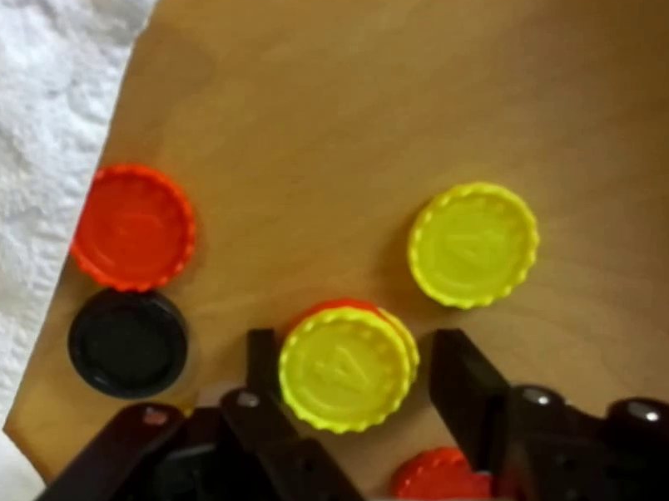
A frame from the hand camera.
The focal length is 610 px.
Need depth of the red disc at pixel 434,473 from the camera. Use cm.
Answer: Approximately 18.0 centimeters
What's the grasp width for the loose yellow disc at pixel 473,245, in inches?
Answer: Approximately 1.3 inches
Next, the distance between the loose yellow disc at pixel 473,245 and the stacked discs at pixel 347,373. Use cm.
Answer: Approximately 4.5 centimeters
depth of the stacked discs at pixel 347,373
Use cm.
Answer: Approximately 15.7 centimeters
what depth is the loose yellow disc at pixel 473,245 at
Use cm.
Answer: Approximately 15.2 centimeters
